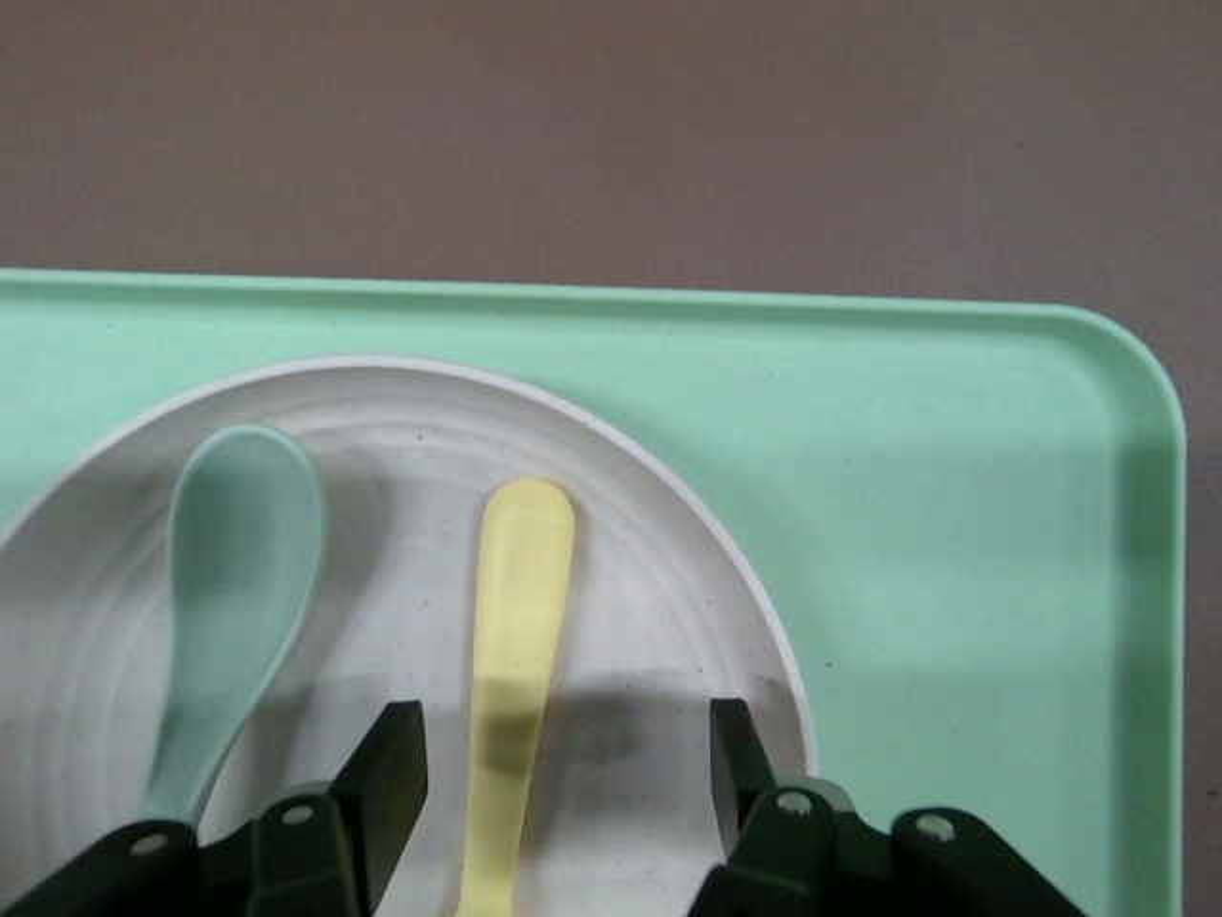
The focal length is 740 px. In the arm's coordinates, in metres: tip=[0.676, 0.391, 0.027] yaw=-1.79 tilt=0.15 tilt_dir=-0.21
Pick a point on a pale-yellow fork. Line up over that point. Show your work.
Pale-yellow fork: at (522, 612)
Spot straight below the gripper: (572, 702)
Gap right in the image ≈ -0.012 m
Gap up in the image ≈ 0.024 m
Image right, in the arm's axes = (cos(yaw), sin(yaw)) = (cos(-1.79), sin(-1.79)) = (-0.217, -0.976)
Image up, in the arm's axes = (-sin(yaw), cos(yaw)) = (0.976, -0.217)
Move = gap right × image right + gap up × image up = -0.012 × (-0.217, -0.976) + 0.024 × (0.976, -0.217) = (0.026, 0.007) m
New position = tip + move = (0.676, 0.391) + (0.026, 0.007) = (0.702, 0.398) m
Distance to move = √(0.026² + 0.007²) = 0.027 m
Lined up already (within 0.02 m)? 0.027 ≥ 0.02, so no
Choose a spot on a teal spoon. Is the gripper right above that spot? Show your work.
Teal spoon: at (233, 574)
Spot straight below the gripper: (572, 702)
Gap right in the image ≈ -0.076 m
Gap up in the image ≈ 0.035 m
Image right, in the arm's axes = (cos(yaw), sin(yaw)) = (cos(-1.79), sin(-1.79)) = (-0.217, -0.976)
Image up, in the arm's axes = (-sin(yaw), cos(yaw)) = (0.976, -0.217)
Move = gap right × image right + gap up × image up = -0.076 × (-0.217, -0.976) + 0.035 × (0.976, -0.217) = (0.051, 0.067) m
New position = tip + move = (0.676, 0.391) + (0.051, 0.067) = (0.727, 0.458) m
Distance to move = √(0.051² + 0.067²) = 0.084 m
Lined up (within 0.02 m)? 0.084 ≥ 0.02, so no
